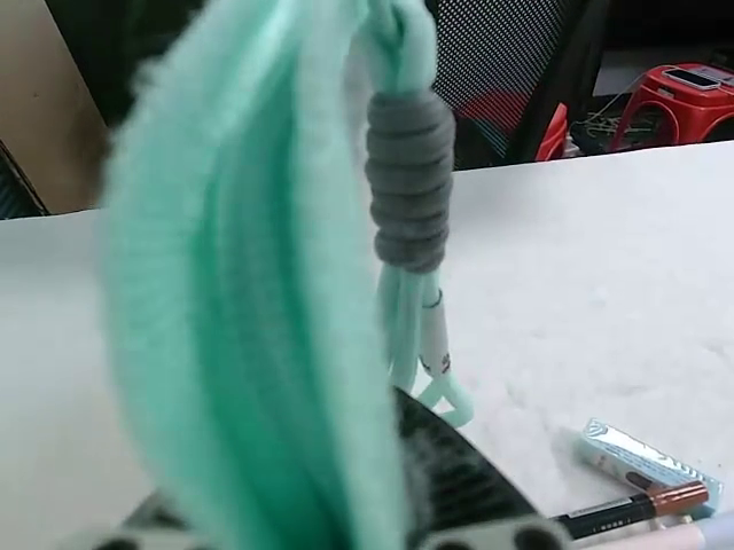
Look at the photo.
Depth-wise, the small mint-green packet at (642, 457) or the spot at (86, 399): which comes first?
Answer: The small mint-green packet at (642, 457)
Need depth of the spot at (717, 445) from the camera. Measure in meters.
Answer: 0.254 m
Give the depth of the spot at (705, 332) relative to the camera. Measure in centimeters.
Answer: 31.1 cm
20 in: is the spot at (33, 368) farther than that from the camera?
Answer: No
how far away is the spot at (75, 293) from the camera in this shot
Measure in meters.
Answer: 0.364 m
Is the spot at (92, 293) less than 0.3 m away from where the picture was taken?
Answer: No
